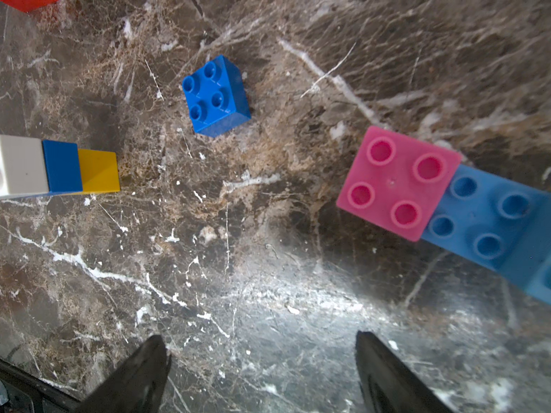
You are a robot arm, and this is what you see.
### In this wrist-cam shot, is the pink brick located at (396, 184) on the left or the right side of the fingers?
Right.

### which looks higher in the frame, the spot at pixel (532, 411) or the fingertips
The fingertips.

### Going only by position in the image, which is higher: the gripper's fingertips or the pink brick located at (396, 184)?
The pink brick located at (396, 184).

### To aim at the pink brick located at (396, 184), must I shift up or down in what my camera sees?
Up.

